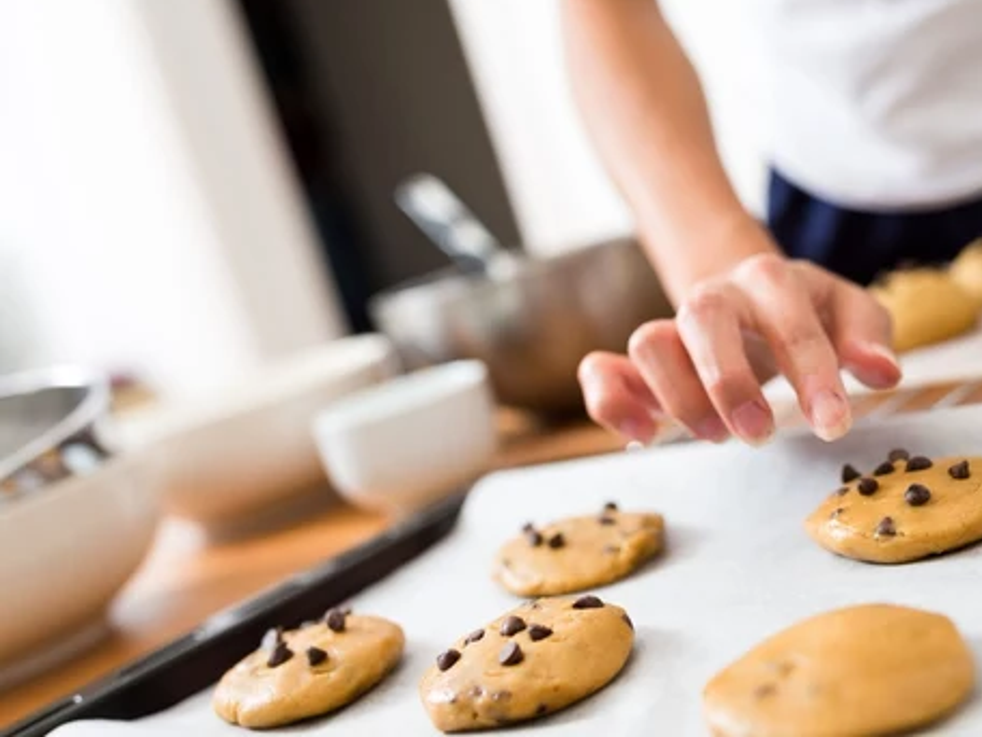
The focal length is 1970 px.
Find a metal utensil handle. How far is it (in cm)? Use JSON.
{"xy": [451, 225], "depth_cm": 122.9}
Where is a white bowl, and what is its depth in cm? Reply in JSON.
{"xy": [255, 434], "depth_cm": 112.1}
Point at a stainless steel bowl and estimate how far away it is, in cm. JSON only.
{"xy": [528, 320], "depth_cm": 117.0}
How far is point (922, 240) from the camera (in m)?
1.259
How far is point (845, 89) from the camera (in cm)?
117.1
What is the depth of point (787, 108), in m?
1.210
